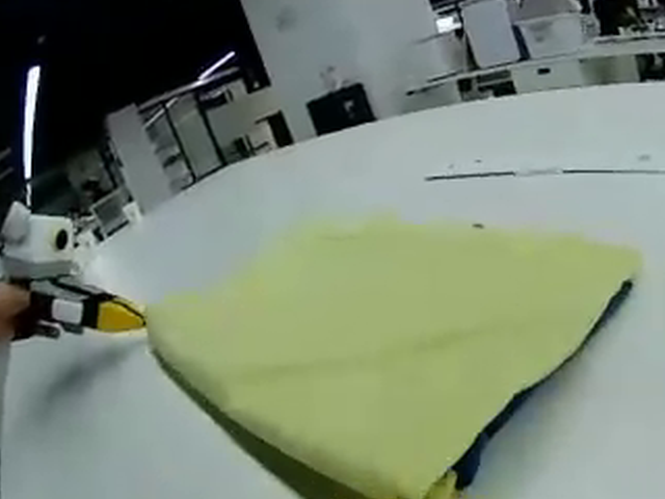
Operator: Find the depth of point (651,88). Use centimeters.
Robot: 65.6
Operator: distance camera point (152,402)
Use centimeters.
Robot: 28.4
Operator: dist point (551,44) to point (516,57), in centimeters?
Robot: 21.6
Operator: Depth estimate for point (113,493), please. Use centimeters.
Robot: 20.6
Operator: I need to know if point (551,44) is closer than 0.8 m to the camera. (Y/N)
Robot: N
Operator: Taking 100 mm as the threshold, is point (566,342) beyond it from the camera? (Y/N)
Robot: Y
